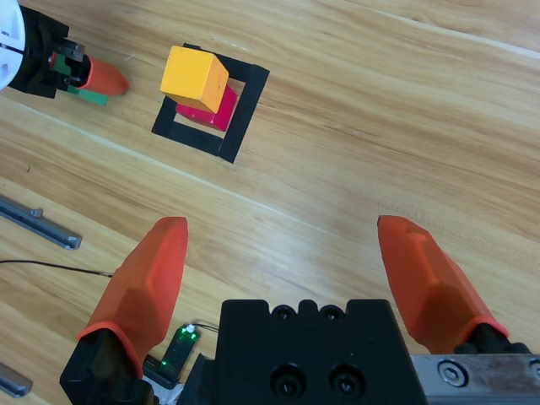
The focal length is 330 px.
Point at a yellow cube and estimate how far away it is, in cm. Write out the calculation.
Pixel: (196, 76)
Opposite edges: (165, 70), (226, 87)
Apparent size = √((226 - 165)² + (87 - 70)²) = 63 px
Real size ≈ 5.3 cm
Distance = focal length × real size / apparent size = 330 × 5.3 / 63 = 27.8 cm
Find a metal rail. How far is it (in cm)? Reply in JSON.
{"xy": [42, 223], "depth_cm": 37.6}
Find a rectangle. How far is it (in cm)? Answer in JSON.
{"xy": [245, 114], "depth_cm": 34.4}
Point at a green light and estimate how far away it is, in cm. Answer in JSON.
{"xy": [173, 349], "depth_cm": 34.9}
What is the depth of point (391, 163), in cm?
31.6
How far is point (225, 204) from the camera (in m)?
0.348
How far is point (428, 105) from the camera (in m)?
0.309
